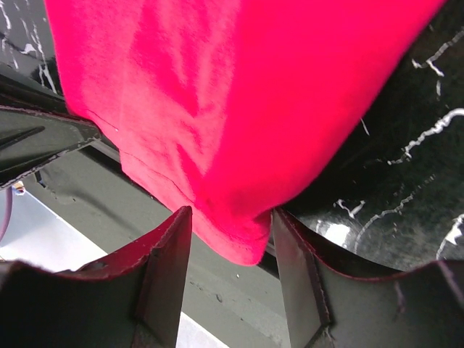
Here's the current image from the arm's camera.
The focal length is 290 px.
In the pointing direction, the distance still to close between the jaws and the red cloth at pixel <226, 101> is 0.023 meters.
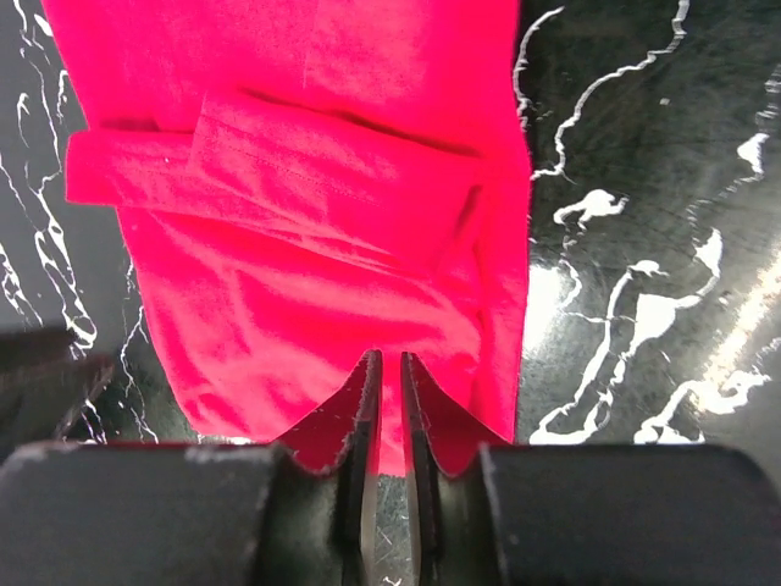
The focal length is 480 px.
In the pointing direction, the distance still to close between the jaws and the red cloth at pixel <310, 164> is 0.062 meters.
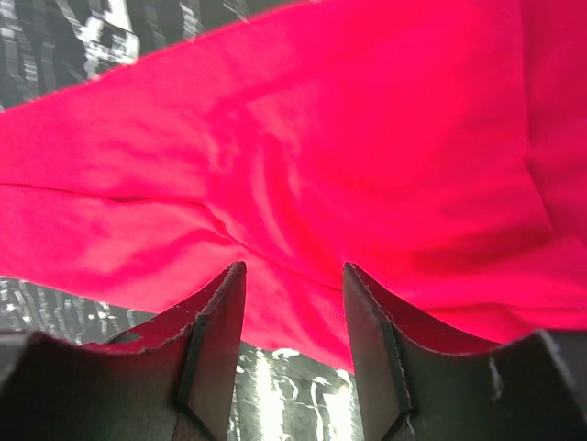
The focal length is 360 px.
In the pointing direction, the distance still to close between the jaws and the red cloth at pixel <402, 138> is 0.060 meters.
